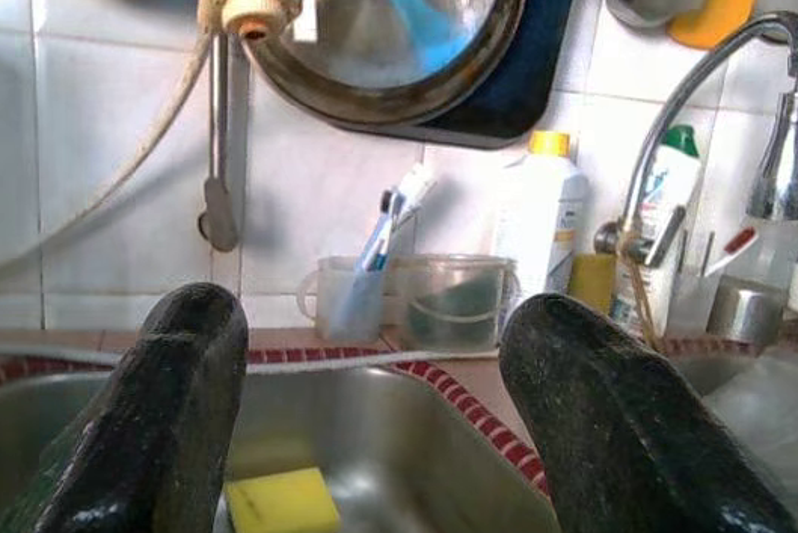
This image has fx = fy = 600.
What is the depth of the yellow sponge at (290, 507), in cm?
55.9
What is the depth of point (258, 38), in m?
0.400
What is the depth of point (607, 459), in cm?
7.1
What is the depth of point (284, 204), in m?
0.626
